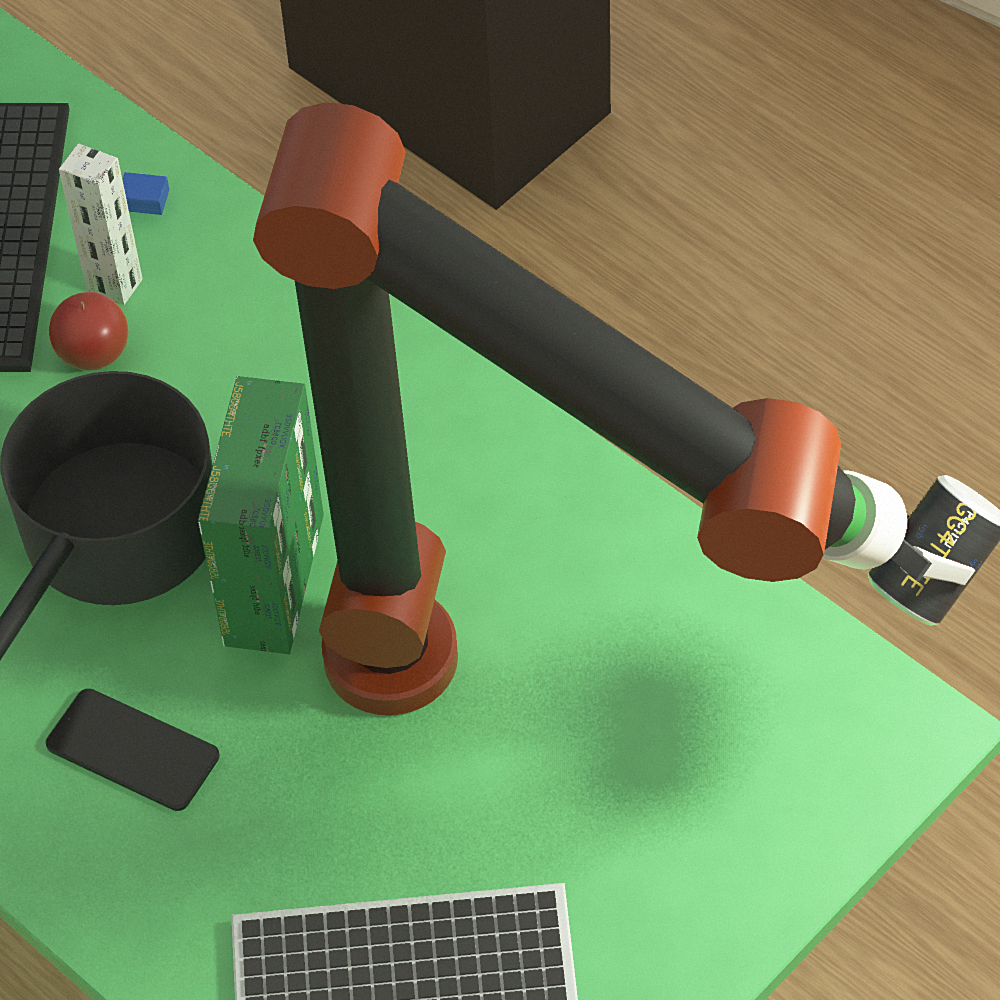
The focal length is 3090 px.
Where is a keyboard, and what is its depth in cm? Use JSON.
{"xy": [411, 949], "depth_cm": 275.2}
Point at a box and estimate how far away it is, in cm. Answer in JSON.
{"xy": [101, 223], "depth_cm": 309.9}
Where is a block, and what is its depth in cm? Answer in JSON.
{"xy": [145, 192], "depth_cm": 325.8}
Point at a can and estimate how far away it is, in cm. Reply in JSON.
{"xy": [945, 535], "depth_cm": 259.0}
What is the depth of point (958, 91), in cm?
452.0
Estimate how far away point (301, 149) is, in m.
2.360
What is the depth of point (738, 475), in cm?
235.8
